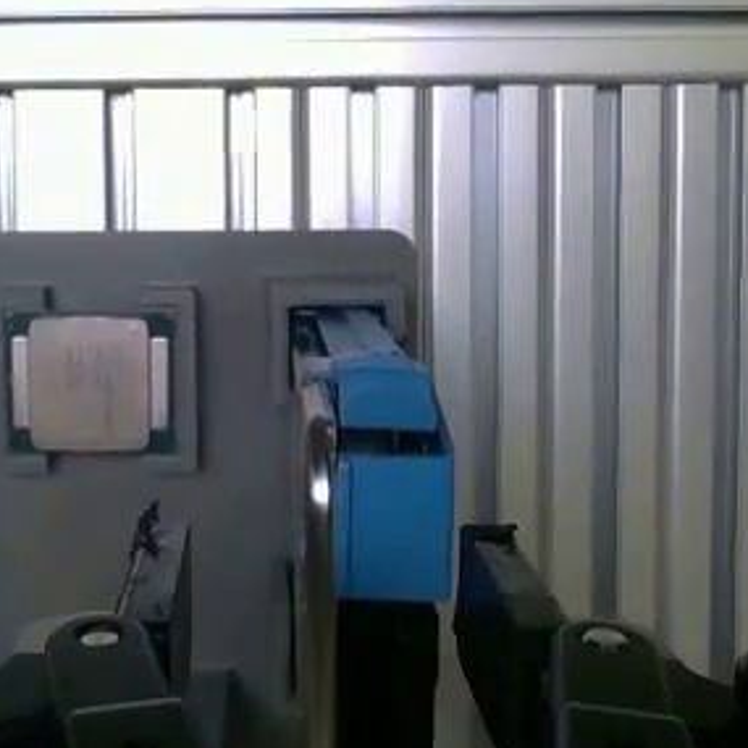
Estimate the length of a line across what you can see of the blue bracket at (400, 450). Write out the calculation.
True size ≈ 2.1 cm
Edge pixels: (338, 461), (450, 443)
Size in pixels = sqrt((450 - 338)^2 + (461 - 443)^2) = 113 px
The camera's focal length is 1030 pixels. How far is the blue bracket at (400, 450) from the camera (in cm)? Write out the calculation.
Depth = focal length * true size / size in pixels = 1030 * 2.1 / 113 = 19.1 cm
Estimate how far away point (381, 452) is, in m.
0.181
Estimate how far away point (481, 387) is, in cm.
34.0
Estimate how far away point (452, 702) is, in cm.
34.3
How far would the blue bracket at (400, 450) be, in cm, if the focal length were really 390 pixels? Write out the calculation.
Depth = focal length * true size / size in pixels = 390 * 2.1 / 113 = 7.2 cm
